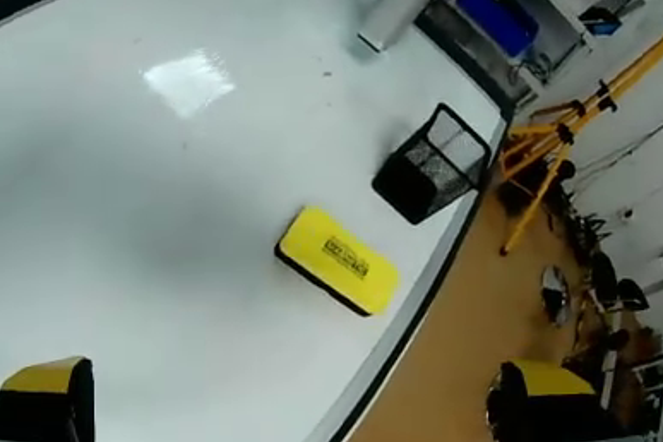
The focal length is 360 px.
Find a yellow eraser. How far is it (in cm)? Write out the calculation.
Location: (316, 245)
Opposite edges: (289, 226), (390, 298)
Size in the image = sqrt((390 - 289)**2 + (298 - 226)**2) = 124 px
Actual size ~ 11.0 cm
Distance from the camera = focal length * actual size / size in the image = 360 * 11.0 / 124 = 31.9 cm
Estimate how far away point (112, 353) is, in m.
0.23
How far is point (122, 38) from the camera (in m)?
0.35
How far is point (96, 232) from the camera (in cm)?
26.1
